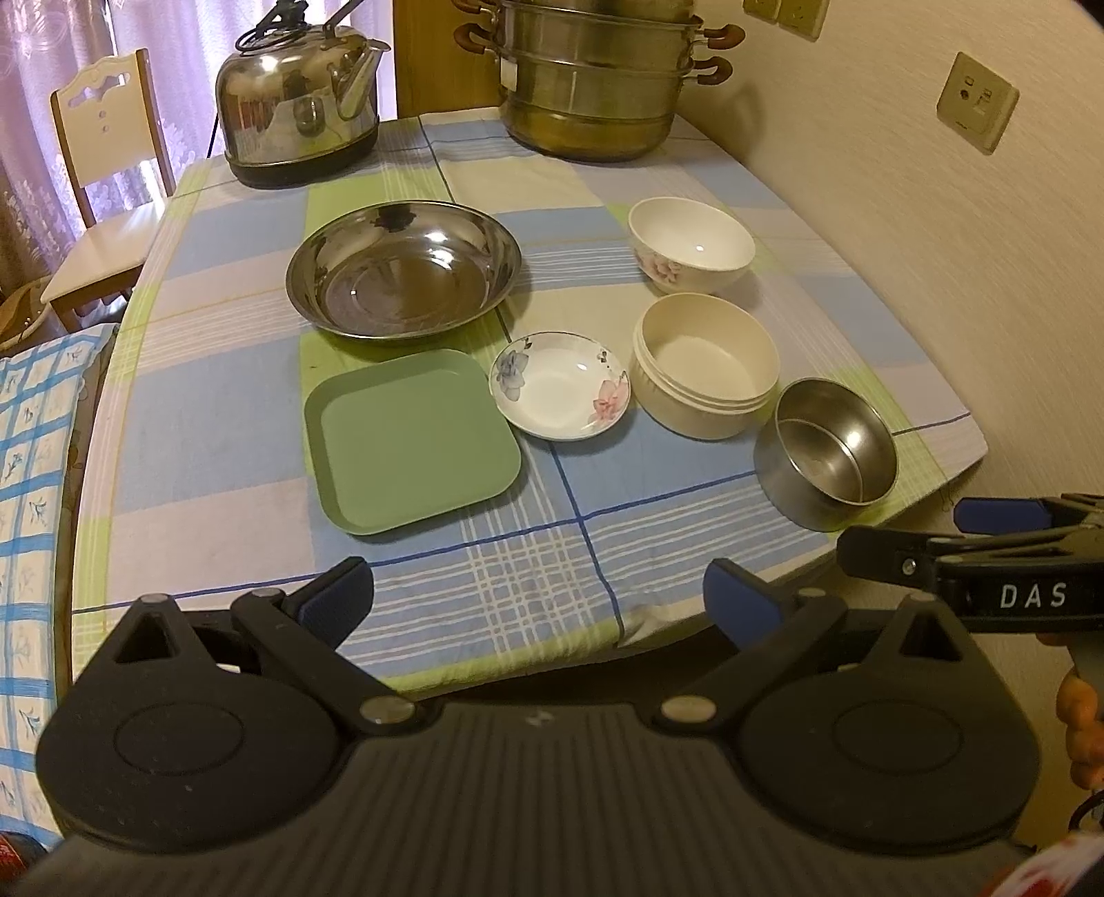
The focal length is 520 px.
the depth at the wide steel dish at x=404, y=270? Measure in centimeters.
about 45.9 cm
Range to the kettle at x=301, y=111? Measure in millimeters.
about 483 mm
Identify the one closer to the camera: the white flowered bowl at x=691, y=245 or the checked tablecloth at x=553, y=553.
the checked tablecloth
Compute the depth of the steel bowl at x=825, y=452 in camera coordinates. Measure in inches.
about 14.8 in
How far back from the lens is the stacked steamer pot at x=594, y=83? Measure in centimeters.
about 51.6 cm
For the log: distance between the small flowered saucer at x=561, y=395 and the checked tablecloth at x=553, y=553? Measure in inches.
about 4.9 in
